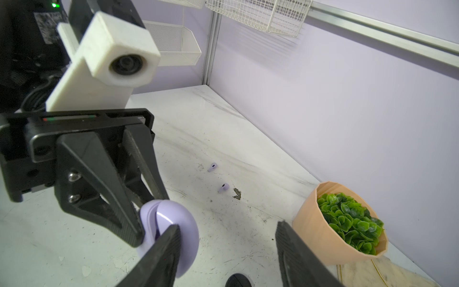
Q1. Mirror this picture across its vertical midline: is the tan pot at 332,250 now left or right of centre?
[A] right
[B] left
A1. B

Q2. If the robot grabbed at the view's centre and missed the tan pot at 332,250, on which side of the tan pot at 332,250 did that attempt land, left or right?
[A] left
[B] right
A2. A

